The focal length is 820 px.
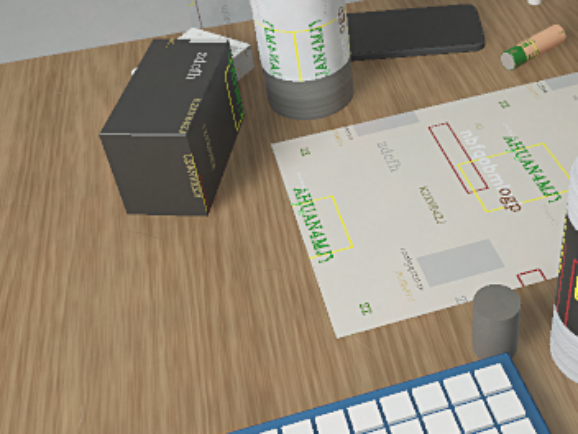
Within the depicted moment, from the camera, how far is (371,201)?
0.611 m

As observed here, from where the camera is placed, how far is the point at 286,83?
0.673 meters

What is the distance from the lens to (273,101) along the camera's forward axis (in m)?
0.701

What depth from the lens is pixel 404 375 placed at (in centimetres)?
49.6
